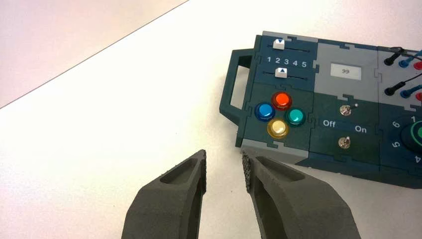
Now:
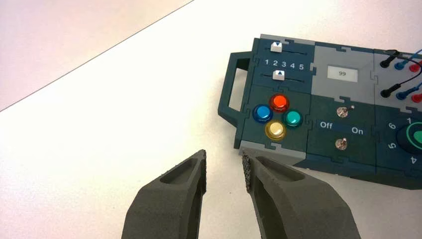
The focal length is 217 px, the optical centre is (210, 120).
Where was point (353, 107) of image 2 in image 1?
[356, 105]
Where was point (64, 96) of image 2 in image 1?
[64, 93]
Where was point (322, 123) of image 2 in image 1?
[325, 122]
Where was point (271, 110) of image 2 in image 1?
[273, 108]
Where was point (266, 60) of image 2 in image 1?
[268, 58]
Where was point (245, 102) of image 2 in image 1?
[247, 100]
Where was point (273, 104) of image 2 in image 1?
[275, 102]
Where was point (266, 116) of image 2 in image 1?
[268, 114]
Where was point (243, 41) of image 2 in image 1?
[245, 38]
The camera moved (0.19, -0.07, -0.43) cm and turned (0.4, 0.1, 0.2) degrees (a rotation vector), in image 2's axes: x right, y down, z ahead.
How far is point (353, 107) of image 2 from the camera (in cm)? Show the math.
Same point in image 1: (356, 105)
Lens distortion: small
Corrected for the turn = (356, 105) rotated by (-0.4, -0.1, -0.2) degrees = (355, 106)
Shift in x = 355 - 353 = 2 px, too small to triangulate
Depth ≈ 34.6 cm
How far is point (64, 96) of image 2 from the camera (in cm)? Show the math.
Same point in image 1: (64, 93)
Lens distortion: small
Corrected for the turn = (64, 93) rotated by (-0.4, -0.1, -0.2) degrees = (63, 95)
Shift in x = 63 - 64 = -1 px, too small to triangulate
Depth ≈ 49.9 cm
